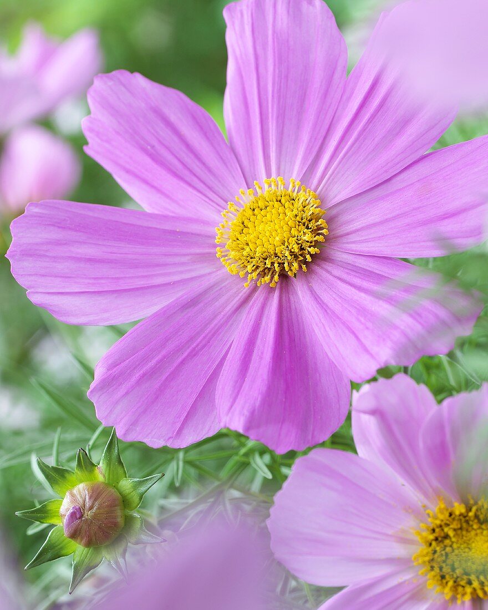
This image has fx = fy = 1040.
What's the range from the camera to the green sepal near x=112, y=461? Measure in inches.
approx. 5.6 inches
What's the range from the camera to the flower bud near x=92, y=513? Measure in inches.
approx. 5.4 inches
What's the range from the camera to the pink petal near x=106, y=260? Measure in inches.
approx. 6.1 inches
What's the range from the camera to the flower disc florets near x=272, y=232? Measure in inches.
approx. 6.4 inches
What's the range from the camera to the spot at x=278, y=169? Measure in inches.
approx. 6.4 inches
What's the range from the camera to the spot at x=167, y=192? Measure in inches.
approx. 6.4 inches
